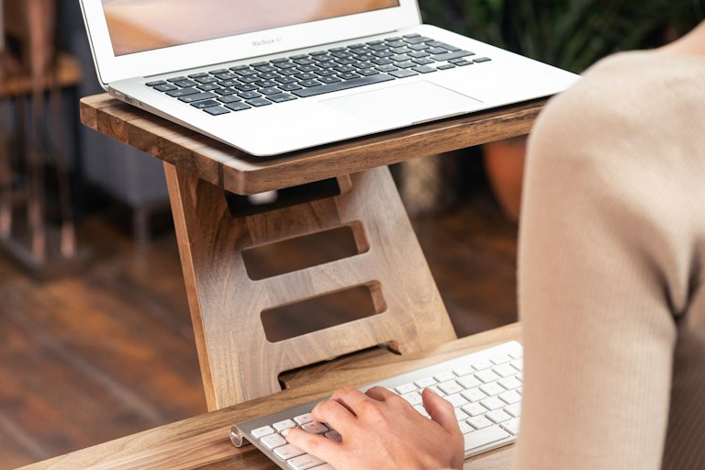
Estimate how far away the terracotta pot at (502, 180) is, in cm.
399.0
